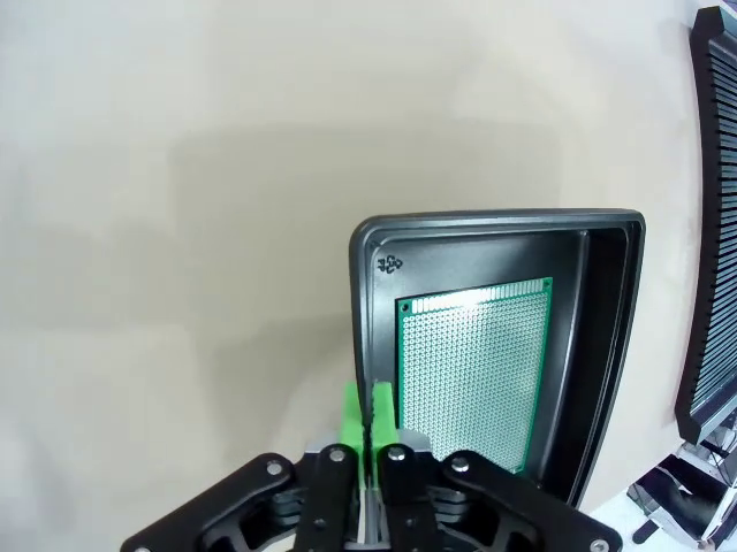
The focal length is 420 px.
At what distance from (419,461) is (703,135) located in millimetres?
419

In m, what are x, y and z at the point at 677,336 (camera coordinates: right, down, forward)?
(0.321, 0.058, 0.344)

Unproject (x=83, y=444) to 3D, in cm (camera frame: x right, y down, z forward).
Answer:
(-16.1, 9.2, 18.1)

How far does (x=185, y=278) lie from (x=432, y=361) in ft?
0.392

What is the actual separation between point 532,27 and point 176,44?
0.679 ft

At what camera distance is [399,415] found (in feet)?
0.546

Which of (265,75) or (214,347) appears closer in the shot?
(265,75)

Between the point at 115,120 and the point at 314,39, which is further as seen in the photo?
the point at 314,39

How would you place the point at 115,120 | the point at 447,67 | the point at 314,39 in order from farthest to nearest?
the point at 447,67
the point at 314,39
the point at 115,120

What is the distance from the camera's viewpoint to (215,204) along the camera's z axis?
0.596 feet

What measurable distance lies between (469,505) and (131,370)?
0.174 meters

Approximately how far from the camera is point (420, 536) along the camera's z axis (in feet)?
0.239

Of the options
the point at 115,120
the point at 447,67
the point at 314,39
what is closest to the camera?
the point at 115,120

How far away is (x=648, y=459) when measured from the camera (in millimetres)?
390

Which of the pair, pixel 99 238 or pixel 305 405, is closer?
pixel 99 238

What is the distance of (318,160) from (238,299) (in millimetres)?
78

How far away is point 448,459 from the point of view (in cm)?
10.1

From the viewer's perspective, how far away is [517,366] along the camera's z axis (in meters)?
0.176

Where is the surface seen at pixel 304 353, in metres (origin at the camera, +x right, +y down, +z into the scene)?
(-0.034, 0.038, 0.214)

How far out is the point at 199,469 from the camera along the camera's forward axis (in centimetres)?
20.8

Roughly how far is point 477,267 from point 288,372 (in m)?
0.115

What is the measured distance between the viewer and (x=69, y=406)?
0.175 m

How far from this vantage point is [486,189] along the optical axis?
8.93 inches
